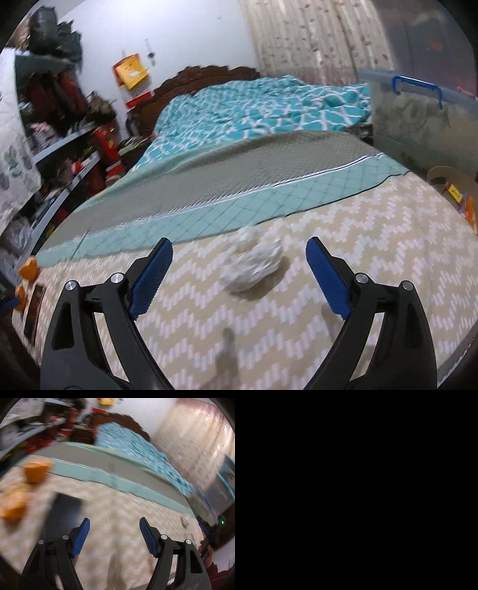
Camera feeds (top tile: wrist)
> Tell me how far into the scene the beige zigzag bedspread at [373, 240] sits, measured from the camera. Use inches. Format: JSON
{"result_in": 6.6}
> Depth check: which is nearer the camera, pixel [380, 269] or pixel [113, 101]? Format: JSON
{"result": "pixel [380, 269]"}
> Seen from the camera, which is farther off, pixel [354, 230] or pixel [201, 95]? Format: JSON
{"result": "pixel [201, 95]"}
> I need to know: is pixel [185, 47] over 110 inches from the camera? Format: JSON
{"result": false}
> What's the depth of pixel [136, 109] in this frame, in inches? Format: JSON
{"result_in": 73.8}
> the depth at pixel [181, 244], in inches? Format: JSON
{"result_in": 9.9}
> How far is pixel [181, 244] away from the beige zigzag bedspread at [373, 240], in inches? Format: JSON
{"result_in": 10.1}
